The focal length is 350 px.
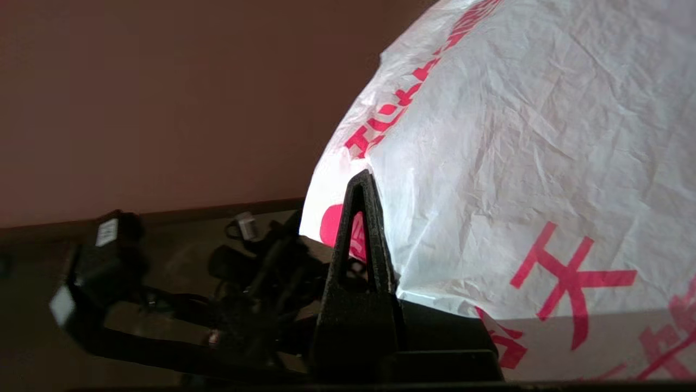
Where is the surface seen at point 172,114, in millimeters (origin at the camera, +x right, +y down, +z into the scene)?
(-350, -166, 691)

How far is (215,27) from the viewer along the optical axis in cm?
69.5

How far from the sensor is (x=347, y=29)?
84.5cm

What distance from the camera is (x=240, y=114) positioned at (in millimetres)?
764

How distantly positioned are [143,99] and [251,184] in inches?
10.71

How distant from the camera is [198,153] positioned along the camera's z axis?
737 millimetres

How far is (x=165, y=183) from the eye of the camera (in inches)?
28.24

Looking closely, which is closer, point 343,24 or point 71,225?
point 71,225

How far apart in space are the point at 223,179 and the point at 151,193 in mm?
143

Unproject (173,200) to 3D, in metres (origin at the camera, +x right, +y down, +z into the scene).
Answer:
(-0.367, 0.006, 0.732)

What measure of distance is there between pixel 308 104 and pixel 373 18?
0.915ft

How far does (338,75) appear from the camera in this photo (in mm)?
863

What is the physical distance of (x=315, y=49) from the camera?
820 millimetres

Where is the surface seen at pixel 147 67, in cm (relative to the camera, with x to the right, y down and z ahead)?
(-37.8, -24.5, 65.4)

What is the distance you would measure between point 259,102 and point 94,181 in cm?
35.8

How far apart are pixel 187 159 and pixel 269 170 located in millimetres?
181

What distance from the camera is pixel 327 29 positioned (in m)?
0.823

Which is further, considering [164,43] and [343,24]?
[343,24]

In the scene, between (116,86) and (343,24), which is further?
(343,24)

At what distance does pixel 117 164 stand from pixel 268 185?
0.305 m

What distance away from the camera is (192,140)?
0.725 m
